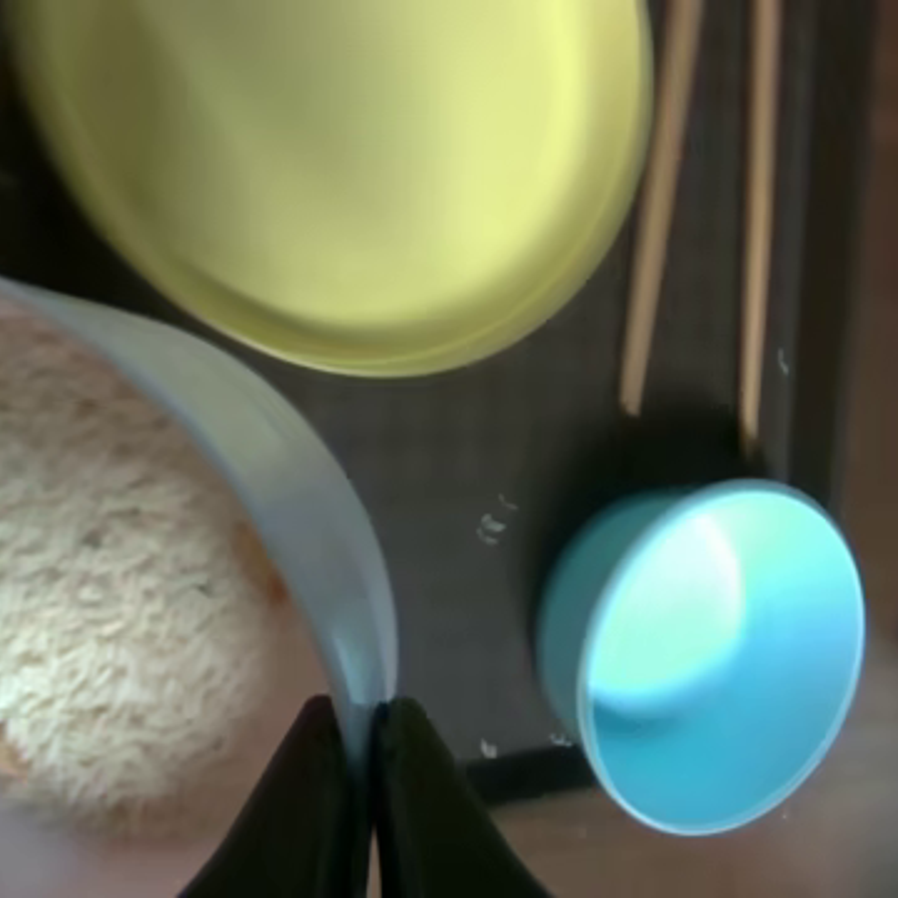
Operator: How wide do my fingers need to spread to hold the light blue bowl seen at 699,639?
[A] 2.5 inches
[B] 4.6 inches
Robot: [B] 4.6 inches
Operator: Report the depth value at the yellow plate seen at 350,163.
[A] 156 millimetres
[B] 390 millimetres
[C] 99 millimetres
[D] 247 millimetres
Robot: [D] 247 millimetres
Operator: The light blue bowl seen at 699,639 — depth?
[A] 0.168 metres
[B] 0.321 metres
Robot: [B] 0.321 metres
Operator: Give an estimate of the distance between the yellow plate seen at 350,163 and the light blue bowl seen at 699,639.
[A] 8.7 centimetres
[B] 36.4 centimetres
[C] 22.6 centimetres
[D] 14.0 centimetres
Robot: [C] 22.6 centimetres
